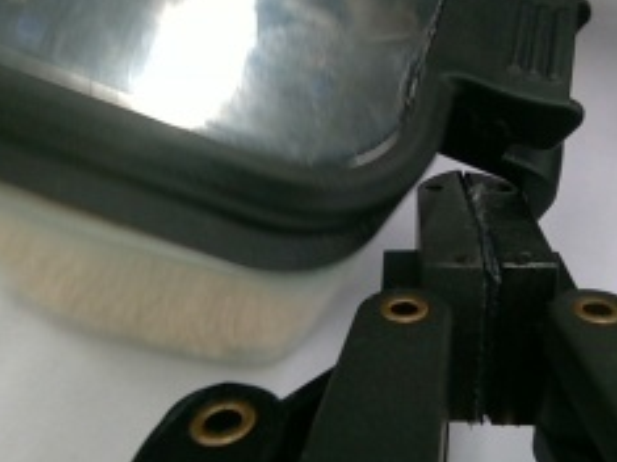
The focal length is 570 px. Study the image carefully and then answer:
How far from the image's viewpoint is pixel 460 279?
0.262 feet

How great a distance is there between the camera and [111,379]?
0.132 meters

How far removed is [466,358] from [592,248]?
0.108 meters

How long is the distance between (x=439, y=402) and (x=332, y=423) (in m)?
0.011

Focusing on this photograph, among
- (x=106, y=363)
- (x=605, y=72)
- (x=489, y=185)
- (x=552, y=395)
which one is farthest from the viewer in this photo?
(x=605, y=72)

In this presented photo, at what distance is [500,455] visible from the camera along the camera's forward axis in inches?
5.41

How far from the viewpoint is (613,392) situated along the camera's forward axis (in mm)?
57

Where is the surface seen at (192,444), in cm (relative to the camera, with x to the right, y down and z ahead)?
(-1.1, 2.1, 6.0)

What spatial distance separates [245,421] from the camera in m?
0.063

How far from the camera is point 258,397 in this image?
0.213ft

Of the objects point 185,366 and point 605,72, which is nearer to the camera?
point 185,366

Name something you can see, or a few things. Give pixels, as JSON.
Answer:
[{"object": "lid", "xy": [192, 17]}]

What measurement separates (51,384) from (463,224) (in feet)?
0.306

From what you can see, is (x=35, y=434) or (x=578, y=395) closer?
(x=578, y=395)

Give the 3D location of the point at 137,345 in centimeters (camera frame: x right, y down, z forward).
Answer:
(-3.7, 2.5, 13.6)

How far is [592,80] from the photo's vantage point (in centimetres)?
19.6

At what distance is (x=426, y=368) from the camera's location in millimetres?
64
